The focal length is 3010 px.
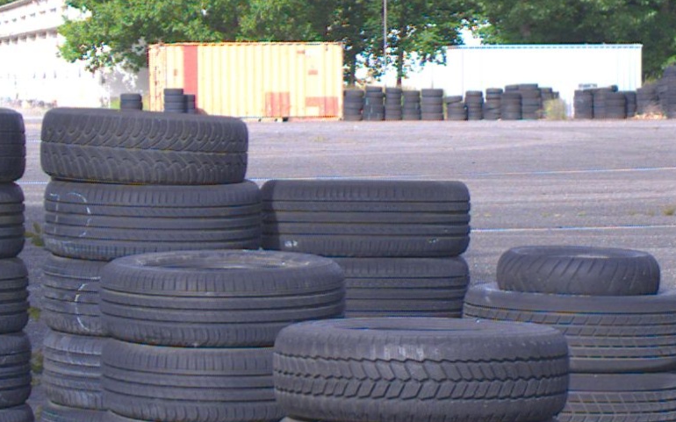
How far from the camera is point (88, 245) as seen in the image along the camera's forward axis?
8761 millimetres

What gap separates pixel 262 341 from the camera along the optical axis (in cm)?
732

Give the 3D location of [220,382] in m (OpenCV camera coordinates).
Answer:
(-0.29, 0.41, 7.32)

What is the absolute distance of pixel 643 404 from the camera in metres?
8.07

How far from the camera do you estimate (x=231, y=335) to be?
733 centimetres

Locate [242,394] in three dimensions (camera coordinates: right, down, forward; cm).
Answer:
(-23, 44, 729)

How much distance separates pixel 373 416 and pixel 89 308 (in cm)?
227

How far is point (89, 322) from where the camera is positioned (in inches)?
345

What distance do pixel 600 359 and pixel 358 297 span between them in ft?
3.63

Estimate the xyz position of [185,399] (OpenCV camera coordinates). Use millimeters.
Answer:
(-371, 457, 7347)

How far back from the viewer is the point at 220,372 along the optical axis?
7.37 metres

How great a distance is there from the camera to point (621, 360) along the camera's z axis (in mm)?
8023

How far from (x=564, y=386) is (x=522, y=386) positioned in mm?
115

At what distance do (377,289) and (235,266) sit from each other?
1.45ft

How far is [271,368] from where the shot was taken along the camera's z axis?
24.2 ft

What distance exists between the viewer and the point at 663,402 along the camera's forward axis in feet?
26.5

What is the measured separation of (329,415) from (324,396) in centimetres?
6
